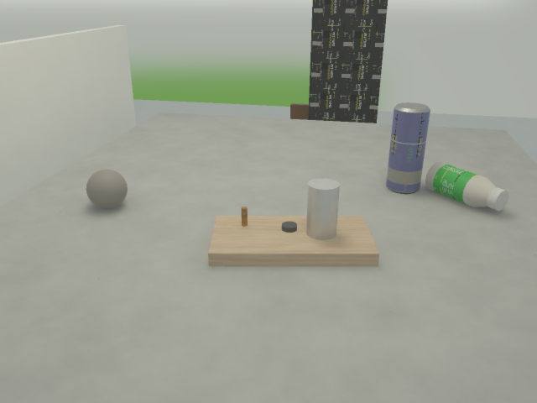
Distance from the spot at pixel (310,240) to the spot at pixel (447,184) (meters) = 0.27
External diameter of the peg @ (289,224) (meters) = 0.02
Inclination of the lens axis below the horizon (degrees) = 23
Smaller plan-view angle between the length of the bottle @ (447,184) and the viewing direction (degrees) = 32
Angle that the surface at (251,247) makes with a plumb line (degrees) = 90
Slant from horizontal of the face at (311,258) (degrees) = 89
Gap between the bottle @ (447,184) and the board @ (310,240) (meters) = 0.17
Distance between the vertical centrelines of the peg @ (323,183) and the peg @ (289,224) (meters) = 0.04
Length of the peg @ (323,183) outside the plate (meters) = 0.07
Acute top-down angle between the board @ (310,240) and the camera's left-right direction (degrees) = 0
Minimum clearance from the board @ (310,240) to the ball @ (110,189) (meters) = 0.15
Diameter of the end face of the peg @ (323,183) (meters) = 0.04
